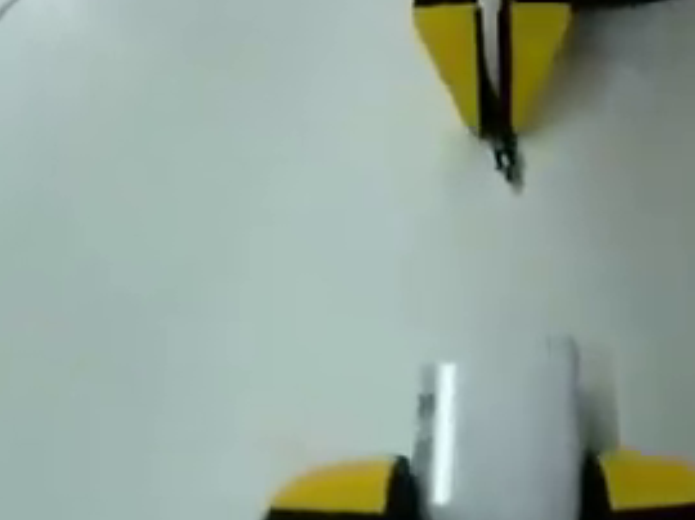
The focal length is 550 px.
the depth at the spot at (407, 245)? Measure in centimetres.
13.6
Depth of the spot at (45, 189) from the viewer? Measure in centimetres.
18.8
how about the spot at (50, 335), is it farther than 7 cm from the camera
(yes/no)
Yes
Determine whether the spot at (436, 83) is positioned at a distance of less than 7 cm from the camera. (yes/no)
No
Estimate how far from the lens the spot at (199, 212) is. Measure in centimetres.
15.9
